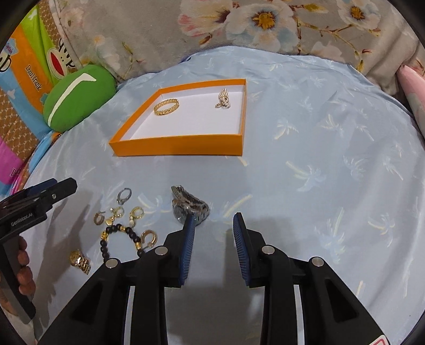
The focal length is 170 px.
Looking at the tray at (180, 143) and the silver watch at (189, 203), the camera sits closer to the silver watch.
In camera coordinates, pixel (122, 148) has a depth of 23.0 cm.
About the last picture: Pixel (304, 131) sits 21.3 cm from the camera.
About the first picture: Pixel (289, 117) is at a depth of 24.3 cm.
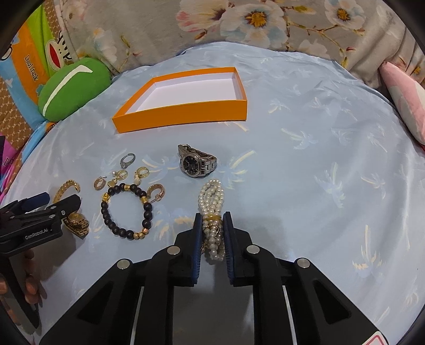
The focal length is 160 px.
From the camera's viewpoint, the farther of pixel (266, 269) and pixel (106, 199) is pixel (106, 199).
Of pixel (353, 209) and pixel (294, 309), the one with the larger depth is pixel (353, 209).
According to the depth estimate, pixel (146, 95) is 31.0 cm from the camera.
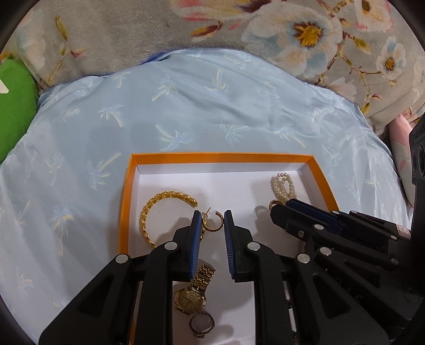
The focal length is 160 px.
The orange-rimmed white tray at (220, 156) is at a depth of 15.5 cm.
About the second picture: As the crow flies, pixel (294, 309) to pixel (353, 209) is 12.1 cm.
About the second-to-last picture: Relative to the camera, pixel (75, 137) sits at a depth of 26.8 cm.
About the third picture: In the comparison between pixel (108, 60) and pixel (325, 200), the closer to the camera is pixel (325, 200).
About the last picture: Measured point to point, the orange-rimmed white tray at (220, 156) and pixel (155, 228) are 8.9 cm apart.
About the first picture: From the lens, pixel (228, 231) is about 14.1 cm away.
